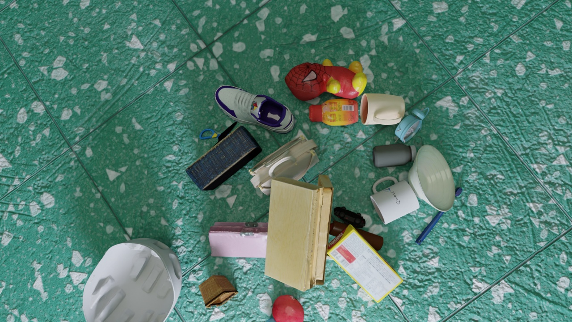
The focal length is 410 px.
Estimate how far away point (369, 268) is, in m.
1.034
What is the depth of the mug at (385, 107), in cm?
109.3
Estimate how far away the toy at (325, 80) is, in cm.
110.9
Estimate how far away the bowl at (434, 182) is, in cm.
106.5
